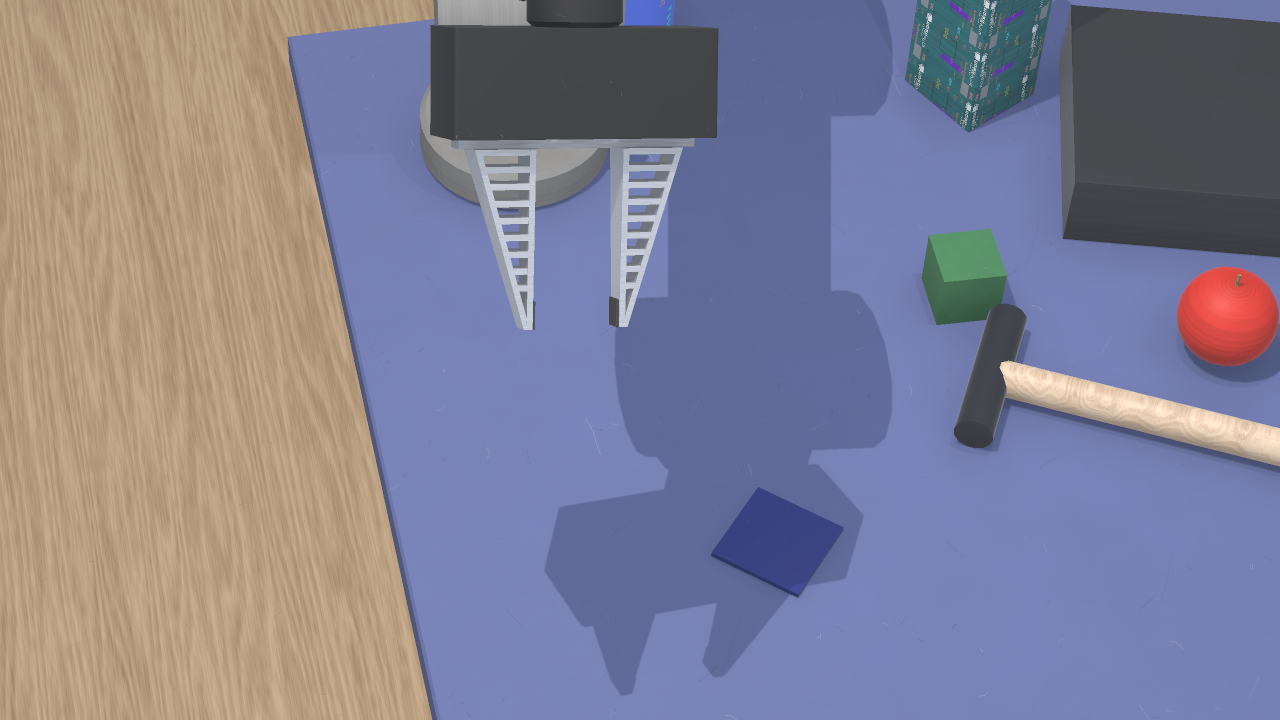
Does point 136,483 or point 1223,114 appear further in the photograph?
point 136,483

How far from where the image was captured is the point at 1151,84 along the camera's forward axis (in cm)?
217.0

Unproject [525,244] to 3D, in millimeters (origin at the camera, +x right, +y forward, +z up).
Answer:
(-62, 1638, 63)

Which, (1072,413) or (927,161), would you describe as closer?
(1072,413)

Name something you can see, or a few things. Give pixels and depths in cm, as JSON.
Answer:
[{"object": "block", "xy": [963, 276], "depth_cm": 206.1}]

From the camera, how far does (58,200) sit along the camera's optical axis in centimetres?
310.4

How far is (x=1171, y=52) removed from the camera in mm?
2193

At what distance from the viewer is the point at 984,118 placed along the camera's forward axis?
2217mm

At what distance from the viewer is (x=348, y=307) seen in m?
2.078

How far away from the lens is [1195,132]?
84.26 inches

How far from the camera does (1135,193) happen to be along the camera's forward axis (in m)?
2.108

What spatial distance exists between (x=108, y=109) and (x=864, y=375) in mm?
1369

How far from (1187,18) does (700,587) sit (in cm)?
60.7

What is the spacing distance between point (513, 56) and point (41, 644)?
1.308 metres

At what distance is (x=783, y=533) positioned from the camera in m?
1.961

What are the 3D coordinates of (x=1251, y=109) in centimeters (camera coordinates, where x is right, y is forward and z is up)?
(43.6, 215.8, 17.9)

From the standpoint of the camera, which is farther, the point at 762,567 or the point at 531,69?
the point at 762,567

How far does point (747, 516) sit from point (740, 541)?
21 mm
